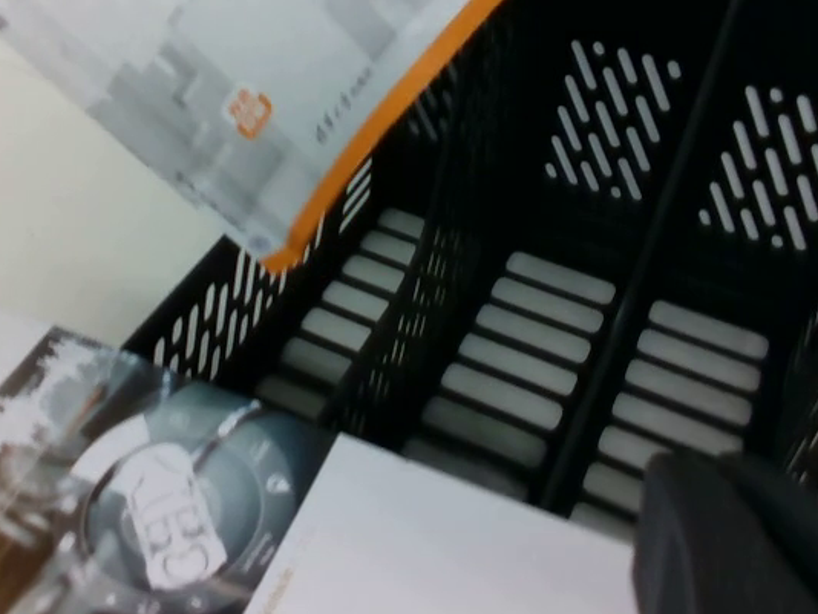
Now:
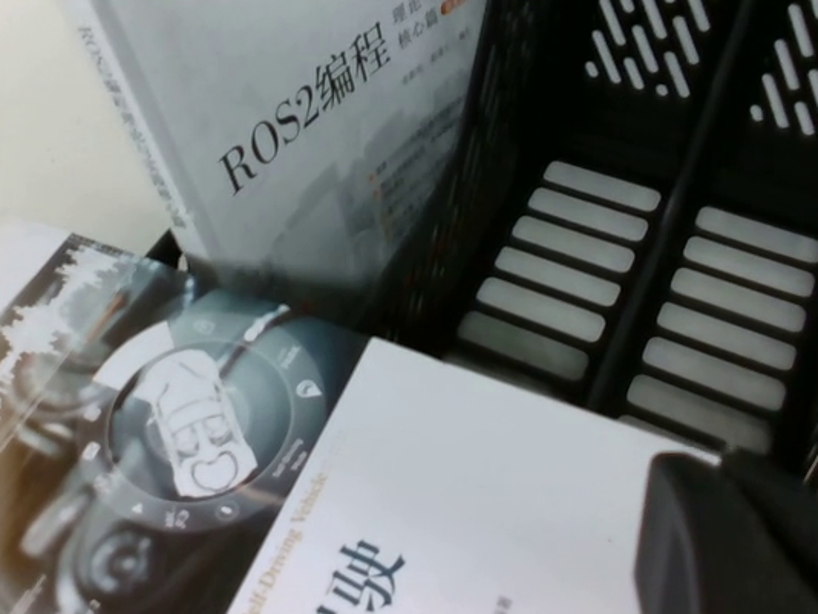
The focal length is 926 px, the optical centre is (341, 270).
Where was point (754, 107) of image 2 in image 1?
[702, 212]
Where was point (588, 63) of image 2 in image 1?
[548, 164]
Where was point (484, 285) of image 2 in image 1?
[448, 370]
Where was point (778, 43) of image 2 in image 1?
[724, 155]
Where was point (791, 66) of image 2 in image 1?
[736, 177]
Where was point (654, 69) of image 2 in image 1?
[609, 173]
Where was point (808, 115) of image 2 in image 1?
[752, 222]
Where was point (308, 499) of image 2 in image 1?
[275, 594]
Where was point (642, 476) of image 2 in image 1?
[589, 576]
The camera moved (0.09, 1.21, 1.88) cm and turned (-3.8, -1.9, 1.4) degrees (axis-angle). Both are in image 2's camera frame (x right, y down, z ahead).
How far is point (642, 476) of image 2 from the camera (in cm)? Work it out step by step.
Same point in image 1: (589, 576)
Lens distortion: small
Without the rotation = (589, 576) rotated by (3.8, 1.9, -1.4) degrees = (624, 505)
Shift in y = 505 - 476 = 29 px
Pixels from centre = 505 - 270 = 235 px
Depth = (focal length * move down - pixels from centre * move ahead) / shift = (926 * 1.21 - 235 * 1.88) / 29 = (1120.46 - 441.8) / 29 = 678.66 / 29 = 23.4 cm
